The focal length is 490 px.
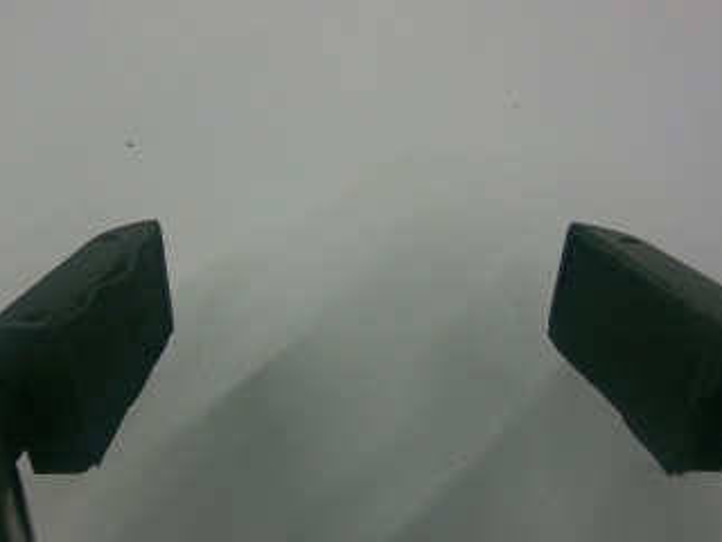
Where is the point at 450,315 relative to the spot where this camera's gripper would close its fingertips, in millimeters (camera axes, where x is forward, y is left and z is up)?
(13, -23, -15)

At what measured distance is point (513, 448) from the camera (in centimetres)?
10.5

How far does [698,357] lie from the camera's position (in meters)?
0.07

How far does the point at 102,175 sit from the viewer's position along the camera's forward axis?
0.493 feet

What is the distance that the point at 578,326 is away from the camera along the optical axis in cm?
9.2

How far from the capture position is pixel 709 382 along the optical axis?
0.07m

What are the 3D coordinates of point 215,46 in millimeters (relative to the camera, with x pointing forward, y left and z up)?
(183, 56, 86)

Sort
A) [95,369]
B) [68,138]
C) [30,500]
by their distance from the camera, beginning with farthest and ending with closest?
[68,138] → [30,500] → [95,369]

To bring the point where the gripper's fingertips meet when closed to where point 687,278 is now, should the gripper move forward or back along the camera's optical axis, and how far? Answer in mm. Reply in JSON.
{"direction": "back", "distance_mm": 32}

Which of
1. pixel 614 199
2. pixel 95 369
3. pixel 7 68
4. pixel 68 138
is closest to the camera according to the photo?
pixel 95 369

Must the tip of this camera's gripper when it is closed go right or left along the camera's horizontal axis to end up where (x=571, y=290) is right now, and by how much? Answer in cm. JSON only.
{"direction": "right", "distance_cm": 4.1}

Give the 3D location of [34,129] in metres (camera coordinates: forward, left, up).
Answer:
(0.164, 0.114, 0.049)

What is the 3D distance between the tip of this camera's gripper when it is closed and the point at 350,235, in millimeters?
27

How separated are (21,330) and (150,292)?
0.087 ft

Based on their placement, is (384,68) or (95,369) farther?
(384,68)

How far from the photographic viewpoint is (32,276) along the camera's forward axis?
0.428ft

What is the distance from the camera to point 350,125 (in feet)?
0.52

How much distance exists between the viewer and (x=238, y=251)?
133 millimetres

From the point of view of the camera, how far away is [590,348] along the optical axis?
0.09 m

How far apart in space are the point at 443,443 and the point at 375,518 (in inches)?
0.81

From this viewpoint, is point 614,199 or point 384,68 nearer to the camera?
point 614,199

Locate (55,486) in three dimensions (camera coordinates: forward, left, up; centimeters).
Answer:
(10.2, 6.7, -4.7)

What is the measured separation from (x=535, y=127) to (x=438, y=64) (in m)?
0.04

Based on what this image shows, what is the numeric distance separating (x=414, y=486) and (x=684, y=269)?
0.209 ft

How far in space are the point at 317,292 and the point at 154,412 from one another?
0.05 meters

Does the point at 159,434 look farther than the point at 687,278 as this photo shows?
Yes

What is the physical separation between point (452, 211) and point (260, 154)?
2.43 inches
